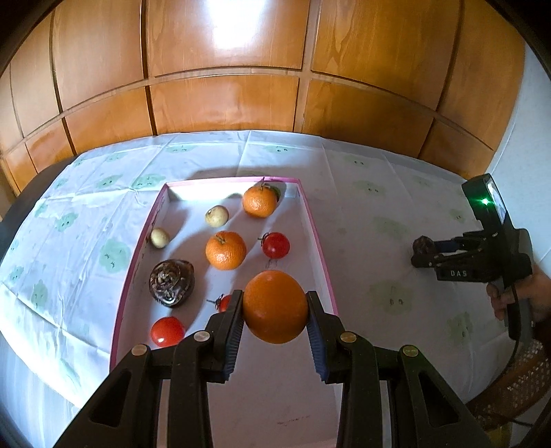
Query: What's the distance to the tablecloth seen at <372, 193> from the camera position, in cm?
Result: 34.0cm.
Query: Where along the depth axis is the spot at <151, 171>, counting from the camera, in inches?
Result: 12.9in.
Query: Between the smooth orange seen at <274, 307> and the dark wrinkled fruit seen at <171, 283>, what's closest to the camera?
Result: The smooth orange.
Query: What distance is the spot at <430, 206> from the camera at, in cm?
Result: 34.7cm.
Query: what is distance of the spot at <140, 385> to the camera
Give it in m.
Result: 0.045m.
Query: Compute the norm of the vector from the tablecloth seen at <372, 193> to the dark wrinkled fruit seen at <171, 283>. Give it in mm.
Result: 338mm.
